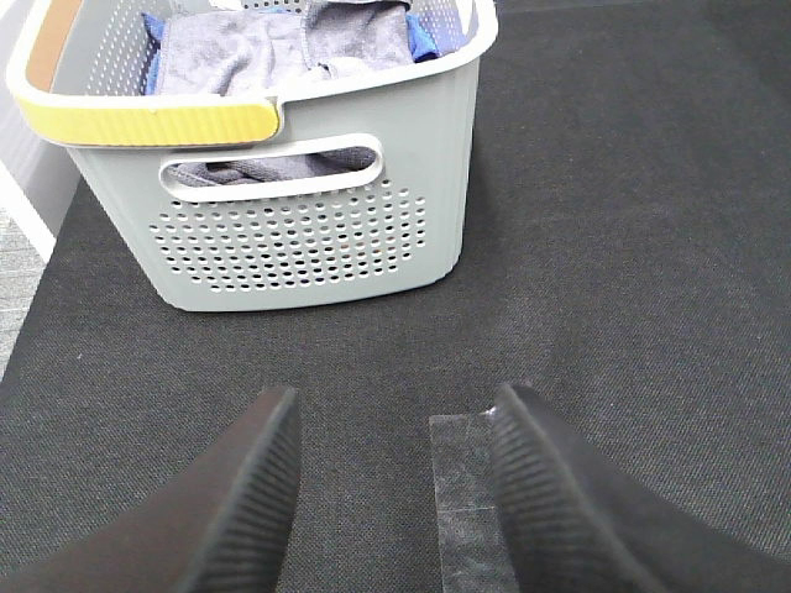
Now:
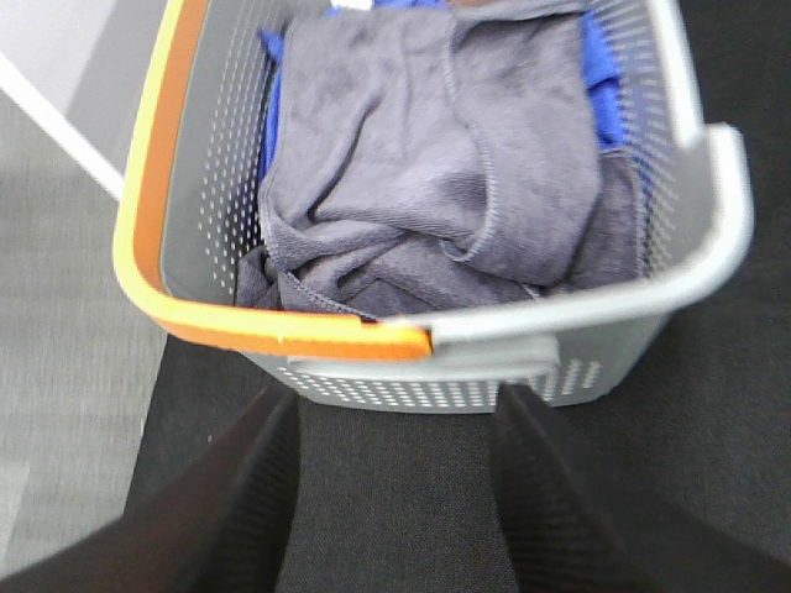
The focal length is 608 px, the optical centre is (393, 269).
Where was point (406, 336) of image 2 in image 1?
[256, 103]
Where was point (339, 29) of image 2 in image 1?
[213, 18]
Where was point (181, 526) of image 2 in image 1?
on the gripper
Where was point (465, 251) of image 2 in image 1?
hidden
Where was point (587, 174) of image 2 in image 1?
hidden
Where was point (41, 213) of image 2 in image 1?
out of view
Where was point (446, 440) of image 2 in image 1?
[311, 329]
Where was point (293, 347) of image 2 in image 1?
[163, 125]
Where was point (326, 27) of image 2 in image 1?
[203, 16]
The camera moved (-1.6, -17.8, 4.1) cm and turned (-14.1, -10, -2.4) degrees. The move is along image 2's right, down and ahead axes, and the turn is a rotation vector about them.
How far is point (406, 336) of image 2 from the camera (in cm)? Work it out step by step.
In image 1: (256, 103)
Lens distortion: small
Corrected for the turn = (256, 103) rotated by (14.1, 10, 2.4) degrees = (367, -71)
Shift in y = -71 - 336 = -407 px
Pixels from centre = -71 - 269 = -340 px
Depth = (focal length × move down - pixels from centre × move ahead) / shift = (608 × (-17.8) - (-340) × 4.1) / (-407) = (-10822.4 - (-1394)) / (-407) = -9428.4 / (-407) = 23.2 cm
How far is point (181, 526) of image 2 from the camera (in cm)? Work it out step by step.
In image 1: it moves with the camera, so can't triangulate
Estimated depth ≈ 7.2 cm
